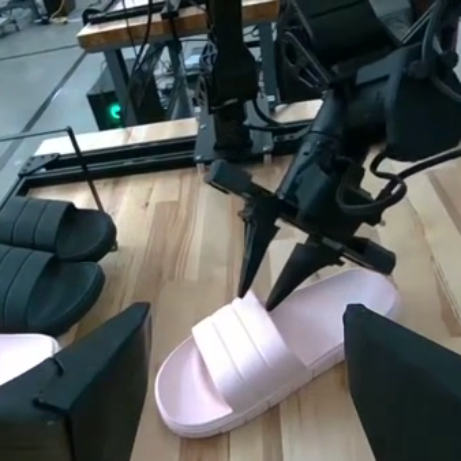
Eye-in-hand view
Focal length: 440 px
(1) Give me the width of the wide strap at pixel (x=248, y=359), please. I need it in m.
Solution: Around 0.07m, I'd say.
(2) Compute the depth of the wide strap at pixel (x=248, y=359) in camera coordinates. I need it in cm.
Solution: It's 38cm away.
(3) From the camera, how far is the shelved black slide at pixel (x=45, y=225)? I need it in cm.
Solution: Looks like 50cm.
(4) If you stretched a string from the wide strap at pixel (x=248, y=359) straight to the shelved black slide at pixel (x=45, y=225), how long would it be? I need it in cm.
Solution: It's about 28cm.
